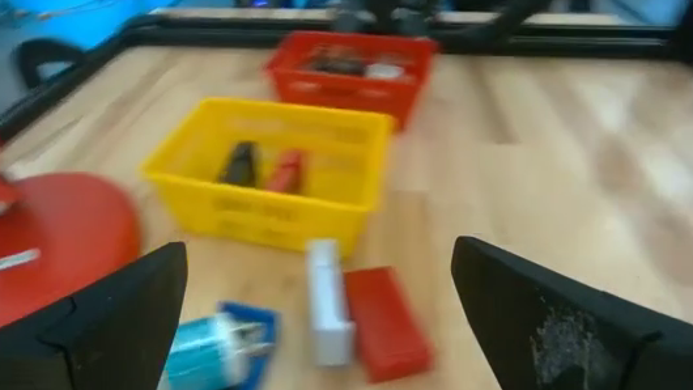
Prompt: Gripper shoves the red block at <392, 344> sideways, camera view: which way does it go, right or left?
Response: Right

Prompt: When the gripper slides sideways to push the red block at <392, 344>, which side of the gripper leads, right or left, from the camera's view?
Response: Right

